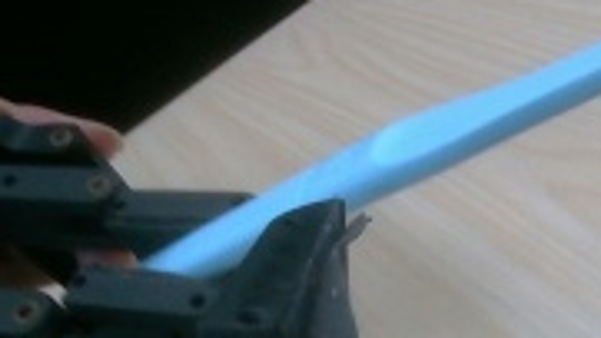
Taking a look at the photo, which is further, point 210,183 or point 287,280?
point 210,183

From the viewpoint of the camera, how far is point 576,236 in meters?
0.236

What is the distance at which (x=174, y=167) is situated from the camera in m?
0.430

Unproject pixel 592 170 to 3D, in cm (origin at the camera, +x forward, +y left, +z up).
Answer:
(25.3, -10.8, 0.0)

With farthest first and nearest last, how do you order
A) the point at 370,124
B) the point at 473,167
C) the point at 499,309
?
the point at 370,124 > the point at 473,167 > the point at 499,309

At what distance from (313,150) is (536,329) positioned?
0.565 feet

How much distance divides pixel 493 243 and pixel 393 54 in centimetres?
16.7

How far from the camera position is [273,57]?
46.9 centimetres

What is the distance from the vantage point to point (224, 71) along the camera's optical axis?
49.5cm

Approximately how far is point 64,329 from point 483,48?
265 millimetres

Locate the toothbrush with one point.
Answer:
(572, 84)

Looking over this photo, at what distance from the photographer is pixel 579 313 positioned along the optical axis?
21.3 cm

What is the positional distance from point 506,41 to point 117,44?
327 millimetres

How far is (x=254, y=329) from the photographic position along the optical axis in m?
0.069

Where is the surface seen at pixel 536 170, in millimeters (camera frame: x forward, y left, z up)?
(269, -91, 0)

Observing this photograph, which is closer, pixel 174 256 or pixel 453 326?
pixel 174 256

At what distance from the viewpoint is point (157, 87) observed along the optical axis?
23.50 inches

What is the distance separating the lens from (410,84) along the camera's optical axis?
1.190 ft
